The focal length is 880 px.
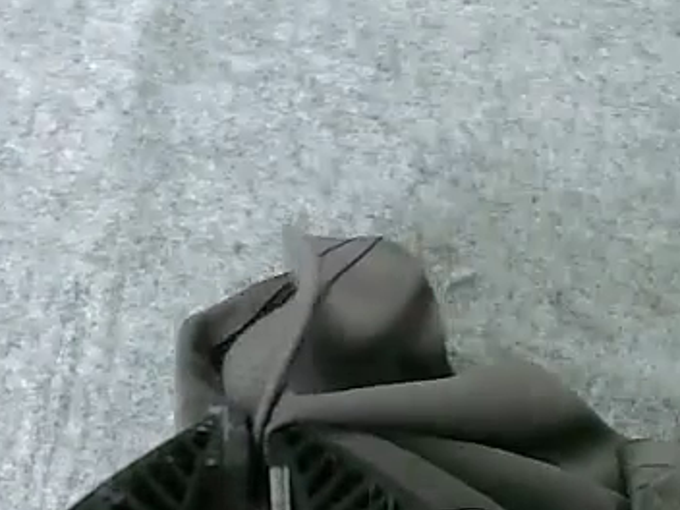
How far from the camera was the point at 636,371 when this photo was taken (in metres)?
0.32

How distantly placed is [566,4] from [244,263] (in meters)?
0.15

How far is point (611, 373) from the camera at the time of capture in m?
0.32

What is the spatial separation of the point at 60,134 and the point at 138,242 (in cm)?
4.7

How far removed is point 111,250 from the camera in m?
0.31

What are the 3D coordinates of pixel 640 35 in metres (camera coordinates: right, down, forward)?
(0.111, -0.081, 0.337)

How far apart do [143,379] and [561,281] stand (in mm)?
153

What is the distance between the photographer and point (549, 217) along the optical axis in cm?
32.4

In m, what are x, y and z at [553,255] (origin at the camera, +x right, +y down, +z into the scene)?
(0.077, 0.001, 0.322)

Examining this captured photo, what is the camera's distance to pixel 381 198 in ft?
1.05

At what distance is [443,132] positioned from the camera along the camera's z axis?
1.065 feet

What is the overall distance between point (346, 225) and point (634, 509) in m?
0.13

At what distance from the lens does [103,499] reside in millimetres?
105

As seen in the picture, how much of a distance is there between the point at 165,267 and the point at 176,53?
0.08 meters

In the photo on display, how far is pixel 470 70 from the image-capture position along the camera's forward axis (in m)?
0.33

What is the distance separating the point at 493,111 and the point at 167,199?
0.404 feet

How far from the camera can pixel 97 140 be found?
310 mm

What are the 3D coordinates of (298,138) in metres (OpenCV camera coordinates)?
(-0.015, -0.042, 0.319)
